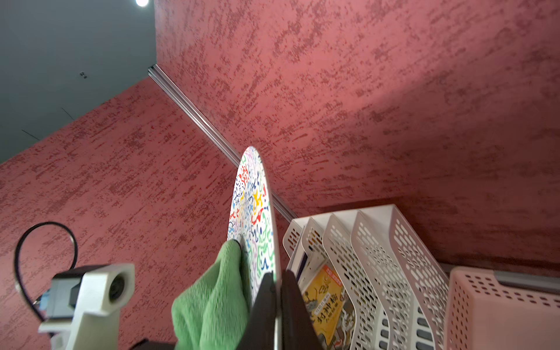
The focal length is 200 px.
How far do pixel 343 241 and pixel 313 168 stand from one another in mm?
202

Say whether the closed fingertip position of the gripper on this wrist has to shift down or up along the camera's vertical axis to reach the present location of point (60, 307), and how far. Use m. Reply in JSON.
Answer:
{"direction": "down", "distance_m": 0.047}

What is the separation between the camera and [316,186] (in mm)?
634

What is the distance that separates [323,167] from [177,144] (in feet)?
1.745

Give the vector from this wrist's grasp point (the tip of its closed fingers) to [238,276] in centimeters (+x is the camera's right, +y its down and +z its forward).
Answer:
(-3.2, 3.0, 6.6)

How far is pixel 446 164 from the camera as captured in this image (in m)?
0.348

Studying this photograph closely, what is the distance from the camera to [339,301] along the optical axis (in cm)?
50.4

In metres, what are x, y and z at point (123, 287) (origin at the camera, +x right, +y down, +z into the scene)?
(-0.135, 0.096, 0.173)

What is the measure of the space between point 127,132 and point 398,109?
76.9cm

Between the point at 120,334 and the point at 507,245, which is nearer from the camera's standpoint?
the point at 507,245

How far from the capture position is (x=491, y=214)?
36.4 cm

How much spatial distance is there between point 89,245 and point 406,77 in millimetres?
842

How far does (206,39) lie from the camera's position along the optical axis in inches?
18.59

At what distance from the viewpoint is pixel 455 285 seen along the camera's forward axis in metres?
0.409

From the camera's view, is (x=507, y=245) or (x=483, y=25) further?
(x=507, y=245)

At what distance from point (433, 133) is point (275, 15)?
1.064 feet

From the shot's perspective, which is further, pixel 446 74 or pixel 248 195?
pixel 446 74

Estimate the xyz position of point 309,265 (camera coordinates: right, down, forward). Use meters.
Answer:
(0.084, 0.228, 0.508)

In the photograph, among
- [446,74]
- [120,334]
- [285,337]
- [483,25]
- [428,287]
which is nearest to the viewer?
[285,337]

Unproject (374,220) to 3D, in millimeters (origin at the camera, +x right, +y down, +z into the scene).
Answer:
(222, 104, 444)

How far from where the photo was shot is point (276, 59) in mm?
397

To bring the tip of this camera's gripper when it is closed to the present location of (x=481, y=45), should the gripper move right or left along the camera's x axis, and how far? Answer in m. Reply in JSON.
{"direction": "right", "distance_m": 0.238}

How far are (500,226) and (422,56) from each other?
35.0cm

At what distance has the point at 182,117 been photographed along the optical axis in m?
0.748

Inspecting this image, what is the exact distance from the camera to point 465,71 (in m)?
0.250

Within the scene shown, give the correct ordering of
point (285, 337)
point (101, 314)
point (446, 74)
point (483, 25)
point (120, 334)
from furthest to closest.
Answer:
point (120, 334) > point (446, 74) > point (483, 25) > point (101, 314) > point (285, 337)

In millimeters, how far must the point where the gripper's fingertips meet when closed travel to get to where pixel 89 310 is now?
159
